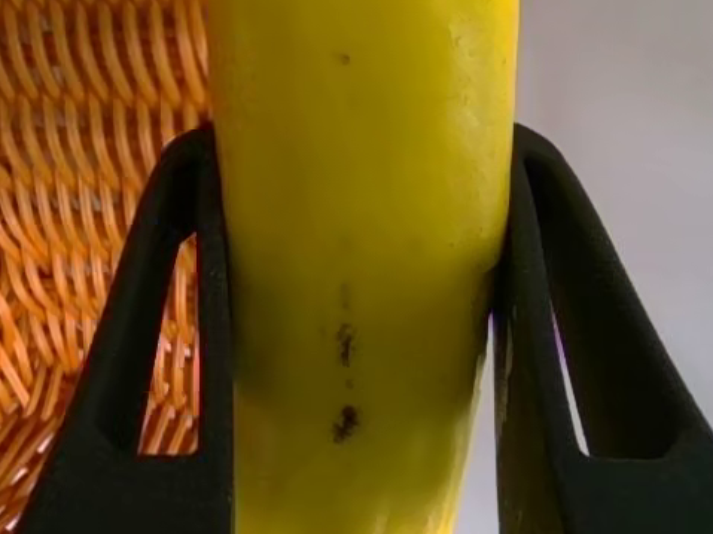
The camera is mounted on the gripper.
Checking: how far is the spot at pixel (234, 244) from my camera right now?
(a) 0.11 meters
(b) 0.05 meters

(a) 0.11 meters

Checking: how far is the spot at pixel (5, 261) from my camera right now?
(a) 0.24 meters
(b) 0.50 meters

(a) 0.24 meters

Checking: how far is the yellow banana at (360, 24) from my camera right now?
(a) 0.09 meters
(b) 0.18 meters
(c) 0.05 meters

(a) 0.09 meters

